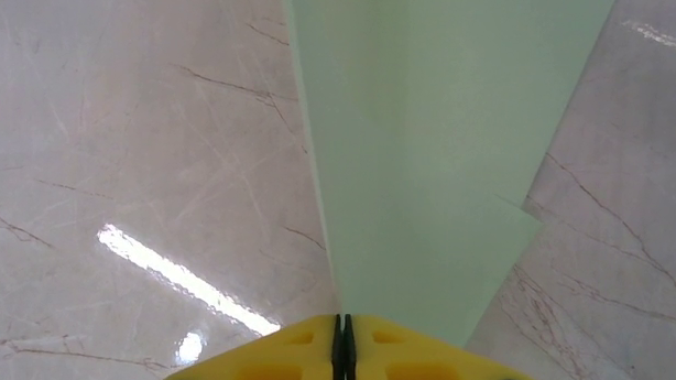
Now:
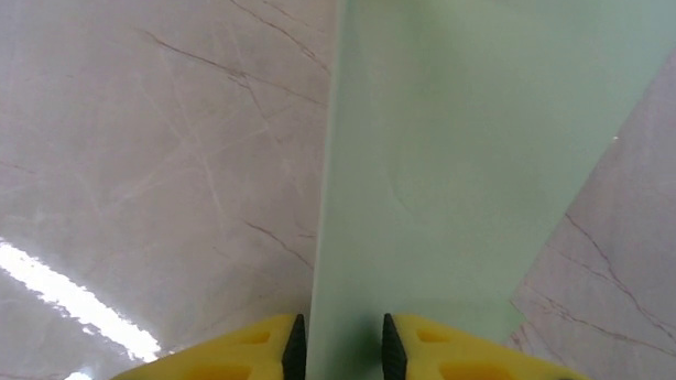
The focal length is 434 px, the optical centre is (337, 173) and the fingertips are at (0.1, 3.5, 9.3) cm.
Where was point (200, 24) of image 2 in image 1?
[227, 53]
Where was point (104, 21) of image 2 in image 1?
[148, 62]
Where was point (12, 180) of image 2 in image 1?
[96, 205]
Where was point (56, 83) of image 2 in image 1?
[118, 121]
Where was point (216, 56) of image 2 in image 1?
[243, 81]
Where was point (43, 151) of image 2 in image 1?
[116, 180]
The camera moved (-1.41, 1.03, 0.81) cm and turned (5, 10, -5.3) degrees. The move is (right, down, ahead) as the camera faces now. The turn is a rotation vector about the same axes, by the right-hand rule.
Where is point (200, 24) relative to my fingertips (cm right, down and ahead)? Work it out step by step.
Match in image 1: (227, 53)
Lens distortion: small
Without the rotation = (227, 53) rotated by (-5, -10, 5.3) degrees = (156, 74)
Parallax in y = 74 − 24 = 50 px
Pixels from centre = 74 − 173 = -99 px
Depth = (focal length × move down − pixels from centre × move ahead) ÷ parallax = (434 × 1.03 − (-99) × 0.81) ÷ 50 = (447.02 − (-80.19)) ÷ 50 = 527.21 ÷ 50 = 10.5 cm
Right of the camera = (x − centre x) × depth ÷ focal length = (200 − 337) × 10.5 ÷ 434 = -3.3 cm
Down from the camera = (y − centre y) × depth ÷ focal length = (24 − 173) × 10.5 ÷ 434 = -3.6 cm
Offset = (right, down, depth) − fingertips = (-3.3, -3.6, 10.5) − (0.1, 3.5, 9.3) = (-3.4, -7.1, 1.2) cm
Would closing now pinch that exact spot? no
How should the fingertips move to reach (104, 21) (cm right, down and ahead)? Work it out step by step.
Match in image 1: (148, 62)
Lens distortion: small
Without the rotation = (148, 62) rotated by (-5, -10, 5.3) degrees = (66, 71)
Parallax in y = 71 − 21 = 50 px
Pixels from centre = 71 − 173 = -102 px
Depth = (focal length × move down − pixels from centre × move ahead) ÷ parallax = (434 × 1.03 − (-102) × 0.81) ÷ 50 = (447.02 − (-82.62)) ÷ 50 = 529.64 ÷ 50 = 10.6 cm
Right of the camera = (x − centre x) × depth ÷ focal length = (104 − 337) × 10.6 ÷ 434 = -5.7 cm
Down from the camera = (y − centre y) × depth ÷ focal length = (21 − 173) × 10.6 ÷ 434 = -3.7 cm
Offset = (right, down, depth) − fingertips = (-5.7, -3.7, 10.6) − (0.1, 3.5, 9.3) = (-5.8, -7.2, 1.3) cm
Would closing now pinch that exact spot? no
